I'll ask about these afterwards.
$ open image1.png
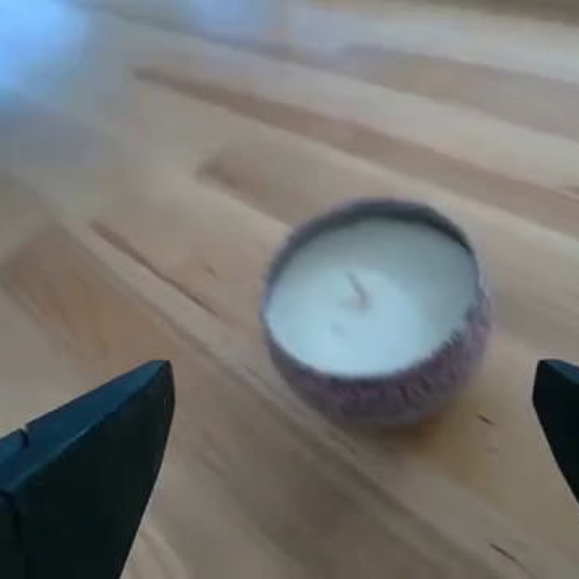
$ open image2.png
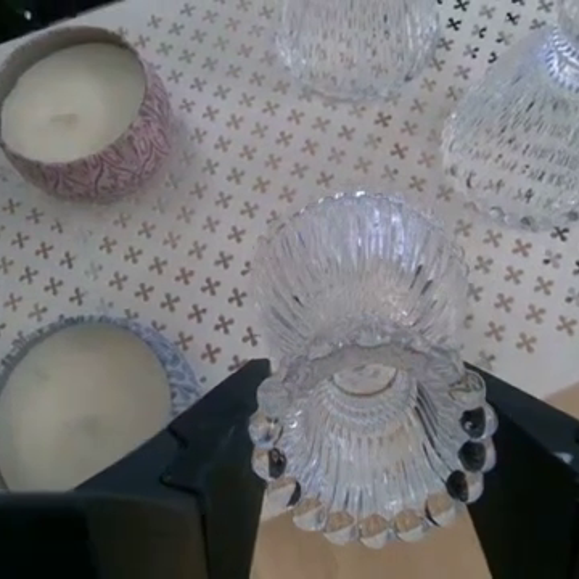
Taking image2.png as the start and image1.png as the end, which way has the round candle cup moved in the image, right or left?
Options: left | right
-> right
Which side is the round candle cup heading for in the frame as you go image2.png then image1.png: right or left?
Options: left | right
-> right
